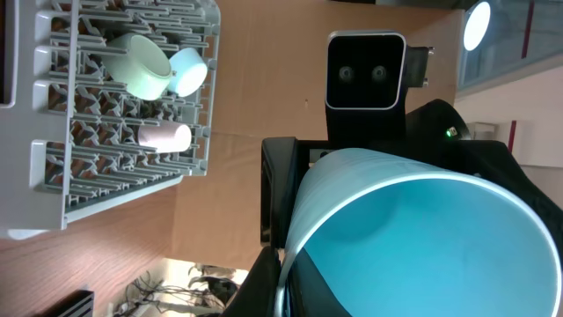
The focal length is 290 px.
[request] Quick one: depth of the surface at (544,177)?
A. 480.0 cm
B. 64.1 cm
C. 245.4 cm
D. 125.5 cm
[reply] C. 245.4 cm
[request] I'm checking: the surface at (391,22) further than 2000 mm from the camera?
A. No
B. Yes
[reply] A. No
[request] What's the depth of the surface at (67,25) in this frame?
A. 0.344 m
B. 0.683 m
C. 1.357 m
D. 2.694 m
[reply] A. 0.344 m
